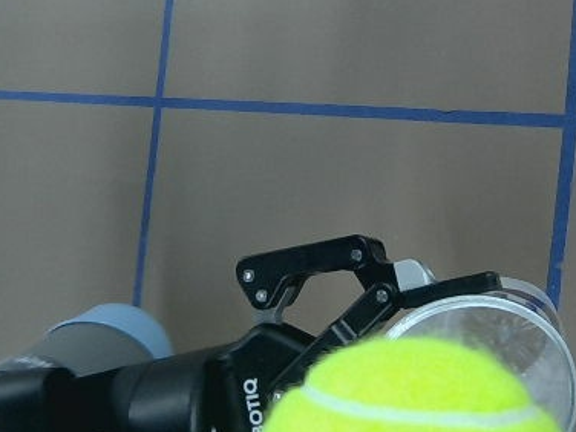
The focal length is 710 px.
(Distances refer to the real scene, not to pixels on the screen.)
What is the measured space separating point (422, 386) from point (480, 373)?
0.045ft

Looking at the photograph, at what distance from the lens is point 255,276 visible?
314mm

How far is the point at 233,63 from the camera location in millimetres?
664

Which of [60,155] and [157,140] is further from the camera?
[60,155]

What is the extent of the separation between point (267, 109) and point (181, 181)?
0.12 meters

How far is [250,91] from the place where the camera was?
2.138 feet

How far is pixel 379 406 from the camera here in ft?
0.47

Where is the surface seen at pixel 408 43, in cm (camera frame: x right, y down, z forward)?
(9.7, -14.0, 56.2)

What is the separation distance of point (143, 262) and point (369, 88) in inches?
11.70

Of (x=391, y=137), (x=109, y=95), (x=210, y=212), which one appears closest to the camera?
(x=391, y=137)

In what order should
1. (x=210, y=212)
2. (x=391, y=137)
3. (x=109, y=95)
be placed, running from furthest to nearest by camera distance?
(x=109, y=95) > (x=210, y=212) > (x=391, y=137)

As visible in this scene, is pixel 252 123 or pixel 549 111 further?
pixel 252 123

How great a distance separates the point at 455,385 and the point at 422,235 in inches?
16.32

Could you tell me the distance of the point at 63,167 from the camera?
792 millimetres

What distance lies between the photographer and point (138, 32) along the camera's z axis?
2.405 feet

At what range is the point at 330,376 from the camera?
15.5 cm

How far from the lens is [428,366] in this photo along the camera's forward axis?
0.15m

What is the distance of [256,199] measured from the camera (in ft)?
2.12

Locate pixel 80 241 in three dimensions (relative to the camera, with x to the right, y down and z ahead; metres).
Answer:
(-0.219, 0.026, 0.776)

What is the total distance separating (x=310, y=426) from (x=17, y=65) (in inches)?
31.19

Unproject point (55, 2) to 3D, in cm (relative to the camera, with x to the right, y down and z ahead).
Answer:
(-25.9, -24.0, 80.5)

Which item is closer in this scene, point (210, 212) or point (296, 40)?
point (296, 40)

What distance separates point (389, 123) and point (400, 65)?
0.05 metres
